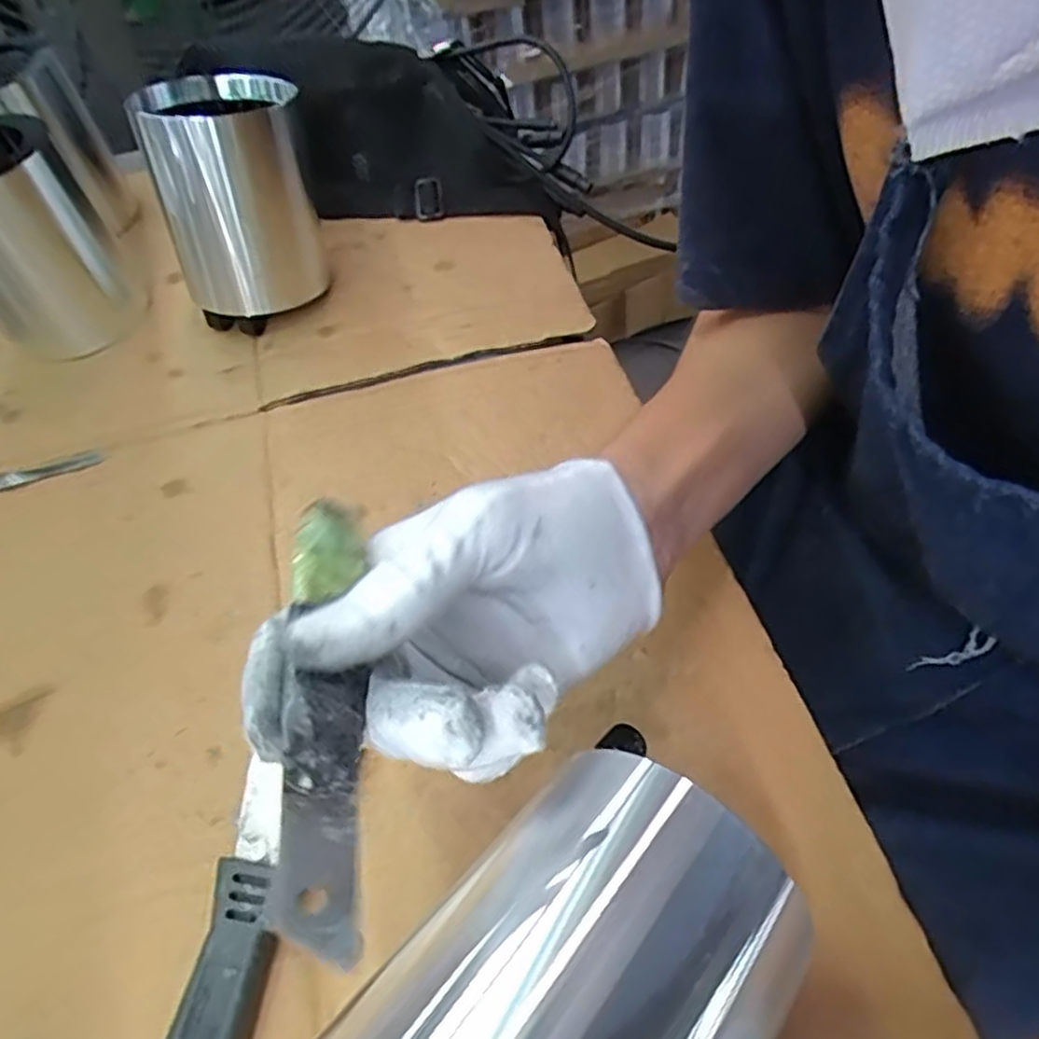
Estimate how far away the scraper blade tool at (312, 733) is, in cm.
18.6
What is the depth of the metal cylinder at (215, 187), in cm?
43.2
